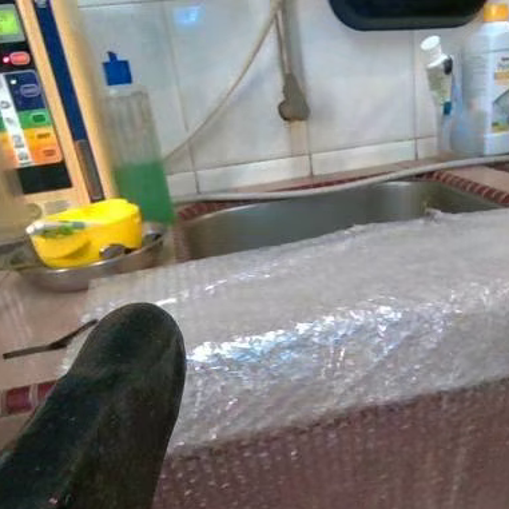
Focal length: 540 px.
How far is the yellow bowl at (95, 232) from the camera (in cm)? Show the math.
Physical span ≈ 10.5 cm
Opposite edges: (35, 248), (141, 220)
Span in pixels = √((141 - 35)² + (248 - 220)²) = 110 px
Depth = focal length · physical span / span in pixels = 540 · 10.5 / 110 = 51.5 cm
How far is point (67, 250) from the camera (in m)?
0.492
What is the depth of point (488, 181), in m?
0.767
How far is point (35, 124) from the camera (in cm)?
62.5
